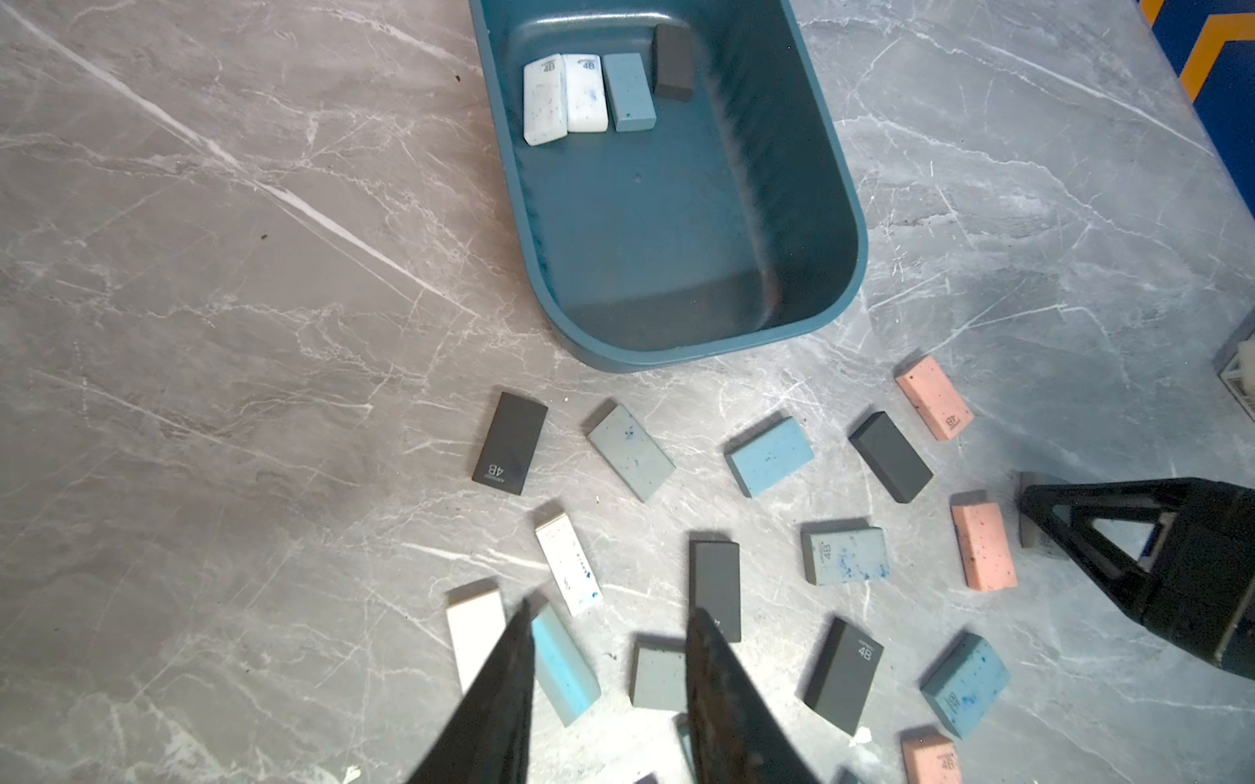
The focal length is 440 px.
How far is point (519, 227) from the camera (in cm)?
18.3
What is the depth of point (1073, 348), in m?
0.302
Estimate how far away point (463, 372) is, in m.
0.234
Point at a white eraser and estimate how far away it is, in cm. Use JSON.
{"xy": [546, 72], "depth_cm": 25.7}
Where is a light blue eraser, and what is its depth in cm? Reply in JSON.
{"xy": [629, 96], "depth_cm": 26.8}
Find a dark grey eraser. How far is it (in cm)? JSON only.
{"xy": [878, 439], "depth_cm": 25.5}
